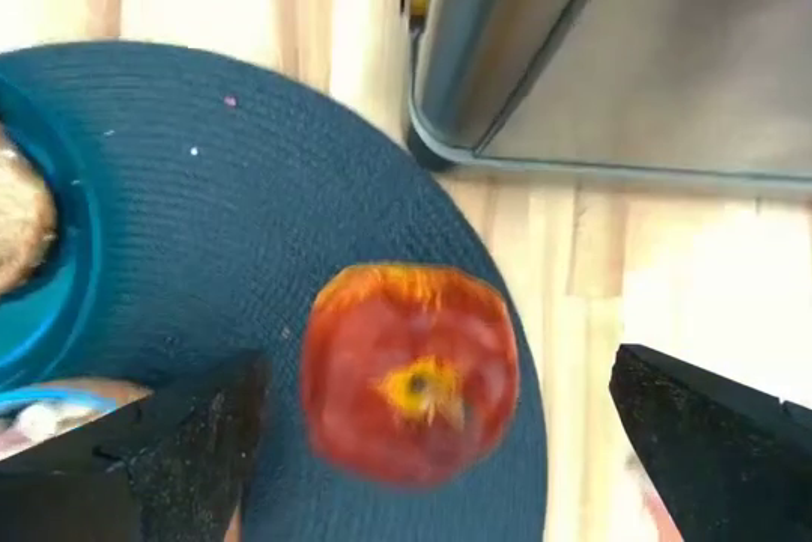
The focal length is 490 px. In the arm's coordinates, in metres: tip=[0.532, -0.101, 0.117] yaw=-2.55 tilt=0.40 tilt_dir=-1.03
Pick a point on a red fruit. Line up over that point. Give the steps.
Red fruit: at (412, 377)
Spot straight below the gripper: (432, 339)
Offset right in the picture ≈ -0.006 m
Offset up in the picture ≈ -0.011 m
Picture right, in the arm's axes = (cos(yaw), sin(yaw)) = (cos(-2.55), sin(-2.55)) = (-0.830, -0.558)
Picture up, in the arm's axes = (-sin(yaw), cos(yaw)) = (0.558, -0.830)
Move = offset right × picture right + offset up × picture up = -0.006 × (-0.830, -0.558) + (-0.011) × (0.558, -0.830) = (-0.001, 0.012) m
Goal = tip + move = (0.532, -0.101) + (-0.001, 0.012) = (0.531, -0.089) m
Distance to move = √((-0.001)² + 0.012²) = 0.012 m
Lined up to begin with (within 0.02 m)? 0.012 < 0.02, so yes
